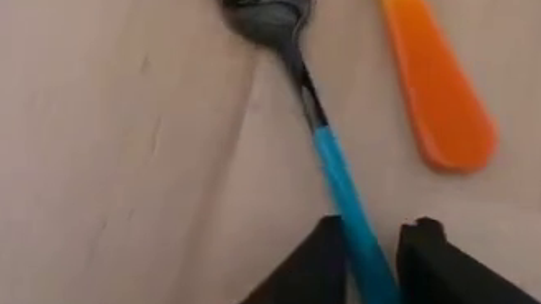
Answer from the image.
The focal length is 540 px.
1. Would moving the gripper to the right take it away from the orange-handled fork at x=454, y=131?
No.
2. On screen, must the orange-handled fork at x=454, y=131 move down or up to reach the blue handle at x=378, y=288?
Down.
